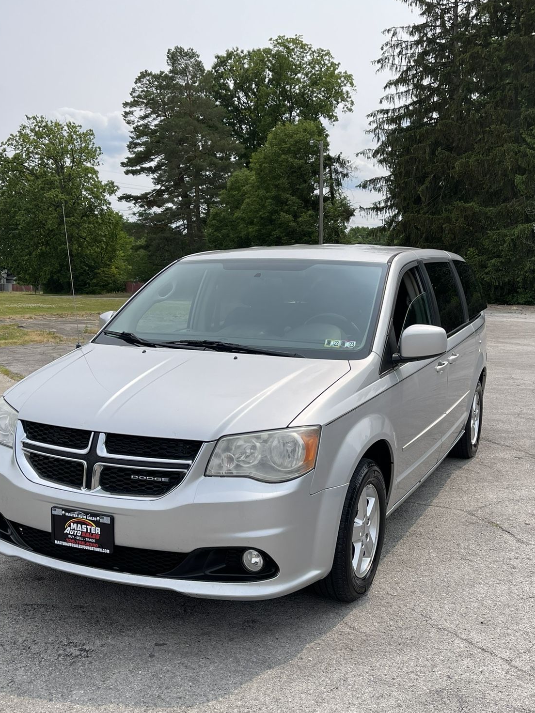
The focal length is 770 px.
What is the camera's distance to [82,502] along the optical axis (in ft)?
10.6

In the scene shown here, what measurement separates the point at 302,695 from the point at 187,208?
64.3 meters

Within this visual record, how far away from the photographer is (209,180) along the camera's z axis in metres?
64.0

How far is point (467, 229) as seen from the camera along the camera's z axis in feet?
127

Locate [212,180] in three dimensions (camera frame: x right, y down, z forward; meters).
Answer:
(-4.57, -14.46, 63.97)

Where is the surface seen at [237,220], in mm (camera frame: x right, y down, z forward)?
(-2274, -10218, 58179)

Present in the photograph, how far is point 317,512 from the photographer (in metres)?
3.30

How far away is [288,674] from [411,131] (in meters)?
41.9

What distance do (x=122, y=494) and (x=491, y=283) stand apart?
1440 inches

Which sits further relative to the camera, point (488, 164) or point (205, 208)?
point (205, 208)

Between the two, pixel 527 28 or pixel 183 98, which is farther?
pixel 183 98

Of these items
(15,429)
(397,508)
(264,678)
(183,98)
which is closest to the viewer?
(264,678)

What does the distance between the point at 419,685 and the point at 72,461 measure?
1.69 meters

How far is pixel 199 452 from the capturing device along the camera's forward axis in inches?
125

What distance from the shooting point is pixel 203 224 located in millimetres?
65558

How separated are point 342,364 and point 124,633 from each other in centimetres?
163

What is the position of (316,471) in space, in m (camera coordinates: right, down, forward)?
(0.21, 0.49, 3.28)

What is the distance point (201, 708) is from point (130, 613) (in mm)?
871

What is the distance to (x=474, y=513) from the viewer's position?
5.23 metres

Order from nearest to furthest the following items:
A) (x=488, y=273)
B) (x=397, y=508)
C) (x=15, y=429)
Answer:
(x=15, y=429), (x=397, y=508), (x=488, y=273)

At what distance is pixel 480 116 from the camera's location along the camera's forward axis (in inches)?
1552

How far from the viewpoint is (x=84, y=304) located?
128 feet
